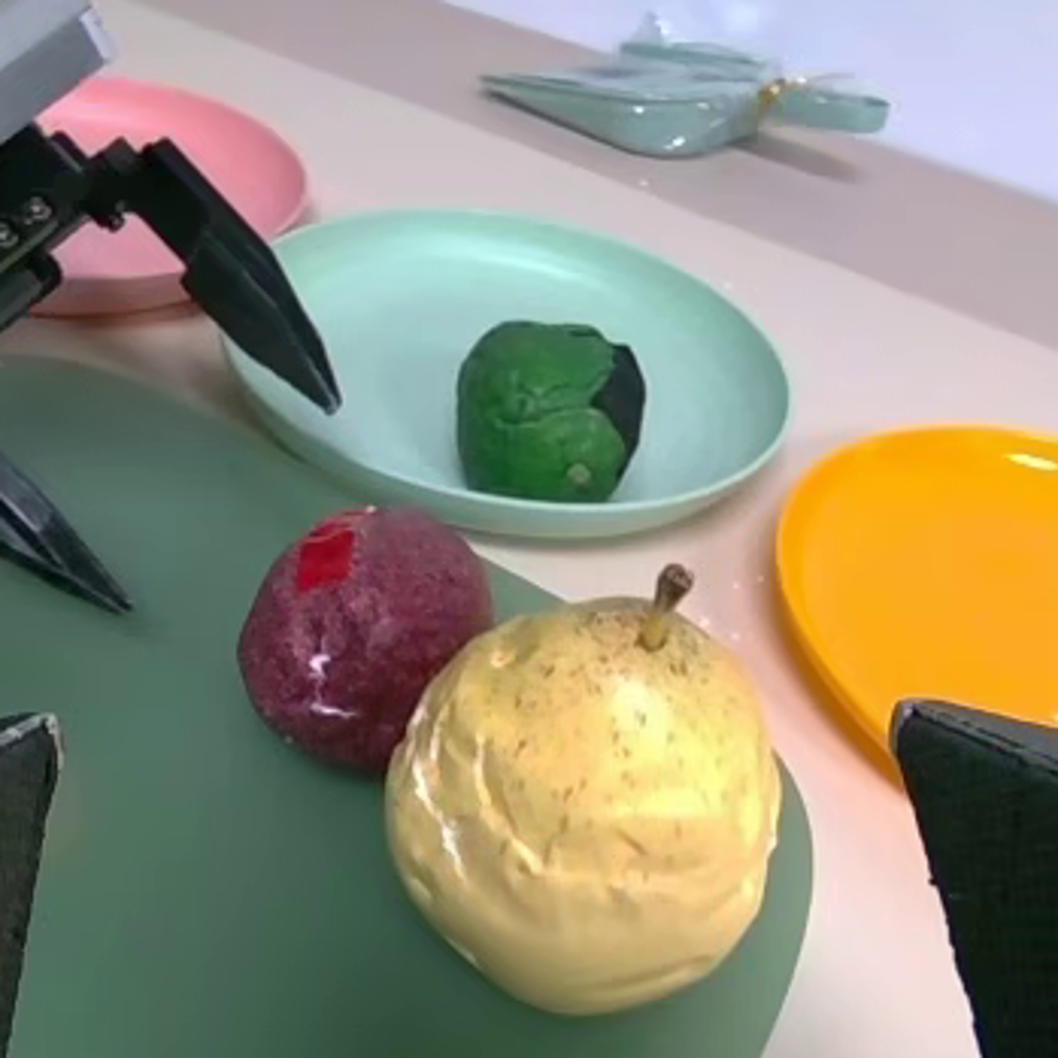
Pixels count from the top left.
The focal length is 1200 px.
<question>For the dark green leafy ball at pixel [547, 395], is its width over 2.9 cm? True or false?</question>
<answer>True.</answer>
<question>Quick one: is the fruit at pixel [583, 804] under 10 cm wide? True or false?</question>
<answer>True.</answer>
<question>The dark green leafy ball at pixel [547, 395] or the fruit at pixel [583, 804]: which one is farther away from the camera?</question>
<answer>dark green leafy ball</answer>
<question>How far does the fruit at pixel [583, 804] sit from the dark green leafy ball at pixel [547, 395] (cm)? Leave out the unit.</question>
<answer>17.6</answer>
